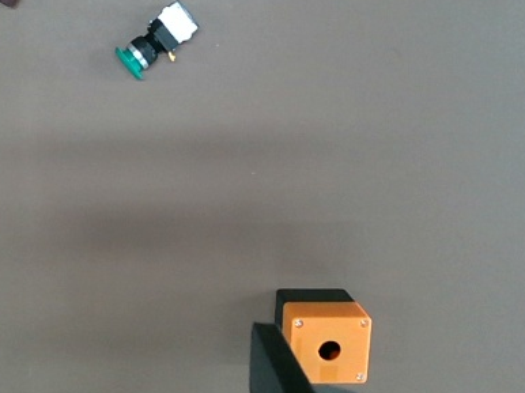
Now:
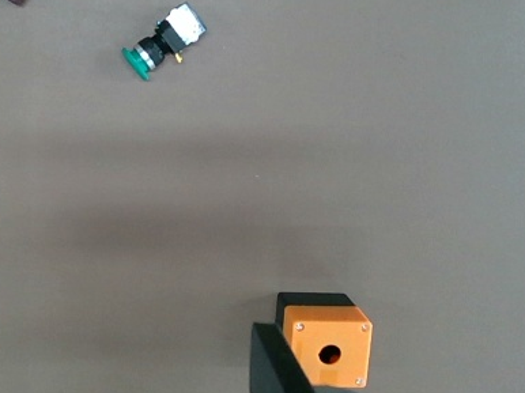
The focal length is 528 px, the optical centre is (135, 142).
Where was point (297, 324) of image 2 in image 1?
[296, 320]
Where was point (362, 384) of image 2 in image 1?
[362, 379]
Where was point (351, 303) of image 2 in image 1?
[350, 299]
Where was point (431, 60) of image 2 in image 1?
[426, 53]
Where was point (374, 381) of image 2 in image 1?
[374, 376]
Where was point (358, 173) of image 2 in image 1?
[354, 168]
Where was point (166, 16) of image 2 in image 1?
[158, 15]
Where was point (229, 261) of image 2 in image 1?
[227, 259]
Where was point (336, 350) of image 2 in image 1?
[336, 346]
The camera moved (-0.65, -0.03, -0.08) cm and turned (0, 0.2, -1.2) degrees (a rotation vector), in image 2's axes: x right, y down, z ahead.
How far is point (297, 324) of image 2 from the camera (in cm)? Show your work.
Same point in image 1: (296, 320)
Lens distortion: small
Without the rotation = (296, 320) rotated by (0, -0.2, 1.2) degrees = (290, 323)
Shift in x = 290 - 297 = -7 px, too small to triangulate
Estimated depth ≈ 51.2 cm
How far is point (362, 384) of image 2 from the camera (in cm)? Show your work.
Same point in image 1: (362, 379)
Lens distortion: small
Without the rotation = (362, 379) rotated by (0, -0.2, 1.2) degrees = (355, 383)
Shift in x = 355 - 362 = -7 px, too small to triangulate
Estimated depth ≈ 51.8 cm
